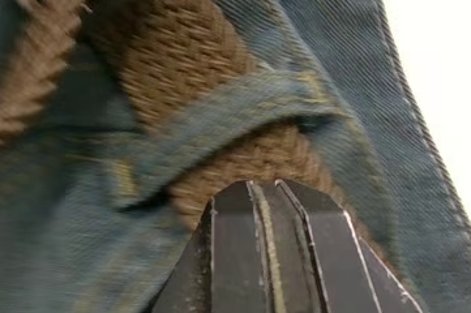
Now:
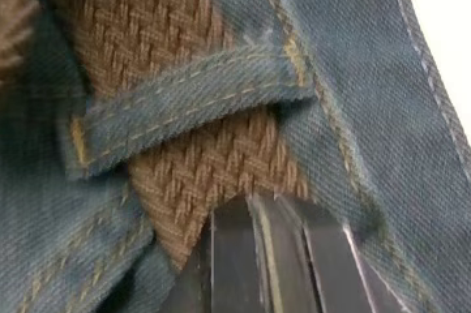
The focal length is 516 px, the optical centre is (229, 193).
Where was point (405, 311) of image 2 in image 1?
on the gripper
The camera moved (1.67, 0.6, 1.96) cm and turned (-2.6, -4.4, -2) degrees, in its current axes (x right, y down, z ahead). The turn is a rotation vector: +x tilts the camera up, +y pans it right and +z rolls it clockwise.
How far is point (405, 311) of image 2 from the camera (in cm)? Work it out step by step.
Same point in image 1: it moves with the camera, so can't triangulate
Depth ≈ 6.4 cm
